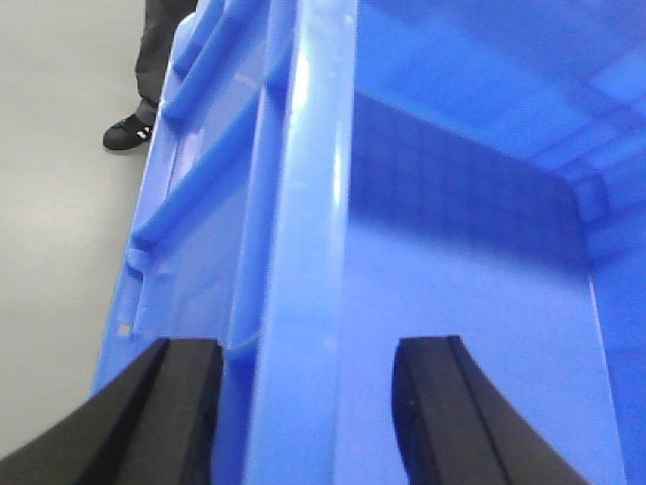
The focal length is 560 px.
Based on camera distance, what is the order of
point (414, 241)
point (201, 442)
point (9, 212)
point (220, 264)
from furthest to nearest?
point (9, 212)
point (414, 241)
point (220, 264)
point (201, 442)

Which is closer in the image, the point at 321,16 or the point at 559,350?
the point at 321,16

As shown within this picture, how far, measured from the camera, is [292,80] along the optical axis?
4.16 inches

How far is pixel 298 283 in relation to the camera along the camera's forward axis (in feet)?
0.298

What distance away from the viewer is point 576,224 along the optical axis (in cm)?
39.5

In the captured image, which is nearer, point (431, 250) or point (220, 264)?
point (220, 264)

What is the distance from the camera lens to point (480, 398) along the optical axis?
8.8cm

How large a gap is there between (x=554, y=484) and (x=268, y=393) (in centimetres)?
4.1

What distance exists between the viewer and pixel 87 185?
54.68 inches

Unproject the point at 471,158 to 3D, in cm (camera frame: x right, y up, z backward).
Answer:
(9.4, 5.4, -36.2)

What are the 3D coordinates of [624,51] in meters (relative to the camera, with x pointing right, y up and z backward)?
(0.148, 0.094, -0.279)

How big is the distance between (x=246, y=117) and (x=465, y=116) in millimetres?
238

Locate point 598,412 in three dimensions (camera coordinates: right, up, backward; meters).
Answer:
(0.167, -0.103, -0.359)

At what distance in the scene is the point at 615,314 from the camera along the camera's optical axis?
0.373 meters

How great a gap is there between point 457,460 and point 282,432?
0.048 meters

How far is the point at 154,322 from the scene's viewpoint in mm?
253

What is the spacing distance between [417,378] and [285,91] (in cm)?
6.6

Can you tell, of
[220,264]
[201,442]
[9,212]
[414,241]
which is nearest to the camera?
[201,442]

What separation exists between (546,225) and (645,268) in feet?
0.202

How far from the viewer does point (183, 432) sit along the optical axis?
82 mm

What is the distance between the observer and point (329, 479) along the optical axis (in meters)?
0.117

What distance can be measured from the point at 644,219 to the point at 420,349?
326 millimetres

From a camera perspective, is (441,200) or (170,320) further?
(441,200)
